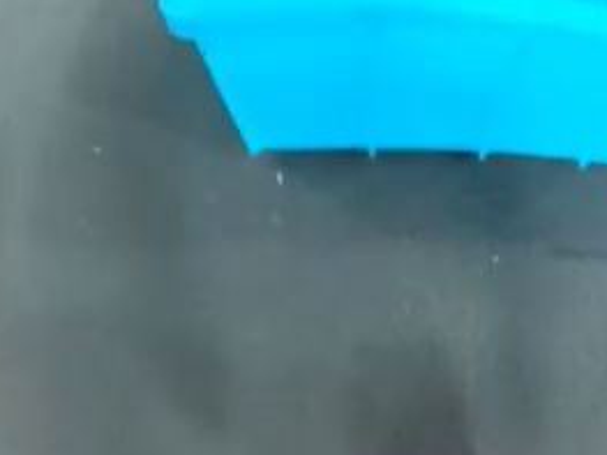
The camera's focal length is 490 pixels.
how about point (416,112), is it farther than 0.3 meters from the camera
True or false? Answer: false
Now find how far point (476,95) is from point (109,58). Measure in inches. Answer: 5.9 inches
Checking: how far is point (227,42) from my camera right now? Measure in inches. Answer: 4.1 inches
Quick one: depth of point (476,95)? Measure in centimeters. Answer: 11.8 centimeters
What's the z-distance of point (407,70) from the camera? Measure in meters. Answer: 0.111 meters
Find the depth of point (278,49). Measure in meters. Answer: 0.107 meters
